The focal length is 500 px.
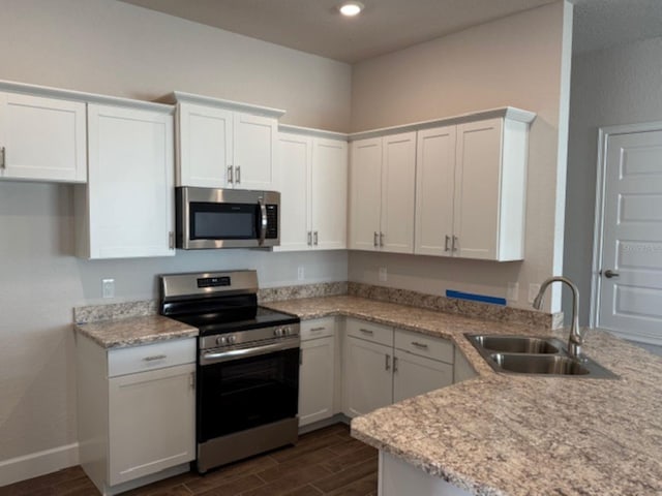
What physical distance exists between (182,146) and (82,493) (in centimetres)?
205

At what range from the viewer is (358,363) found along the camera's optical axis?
3.60 meters

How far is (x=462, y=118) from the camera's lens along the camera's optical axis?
318 cm

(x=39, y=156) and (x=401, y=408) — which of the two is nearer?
(x=401, y=408)

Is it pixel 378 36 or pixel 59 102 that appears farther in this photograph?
pixel 378 36

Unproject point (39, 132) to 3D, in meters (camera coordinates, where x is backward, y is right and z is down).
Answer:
(-2.59, -1.50, -0.59)

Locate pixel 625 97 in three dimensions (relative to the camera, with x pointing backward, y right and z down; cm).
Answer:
(-383, 224, -114)

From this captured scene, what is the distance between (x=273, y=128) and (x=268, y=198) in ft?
1.57

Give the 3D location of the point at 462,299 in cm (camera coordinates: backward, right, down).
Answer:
(-358, 94, 36)

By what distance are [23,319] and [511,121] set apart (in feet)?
10.2

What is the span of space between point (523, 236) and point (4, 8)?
329 centimetres

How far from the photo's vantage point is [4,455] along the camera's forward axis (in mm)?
2871

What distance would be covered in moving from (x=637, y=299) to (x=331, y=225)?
7.88 feet

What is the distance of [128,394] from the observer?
8.89 ft

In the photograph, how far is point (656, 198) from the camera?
3.72m

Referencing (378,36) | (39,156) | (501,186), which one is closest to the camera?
(39,156)

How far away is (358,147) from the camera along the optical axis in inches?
155

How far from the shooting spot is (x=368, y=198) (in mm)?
3879

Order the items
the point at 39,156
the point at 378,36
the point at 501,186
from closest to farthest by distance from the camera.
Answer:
1. the point at 39,156
2. the point at 501,186
3. the point at 378,36

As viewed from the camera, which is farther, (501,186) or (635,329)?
(635,329)

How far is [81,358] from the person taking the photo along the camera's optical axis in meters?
2.98

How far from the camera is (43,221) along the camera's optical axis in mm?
2914

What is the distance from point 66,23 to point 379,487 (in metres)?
2.99
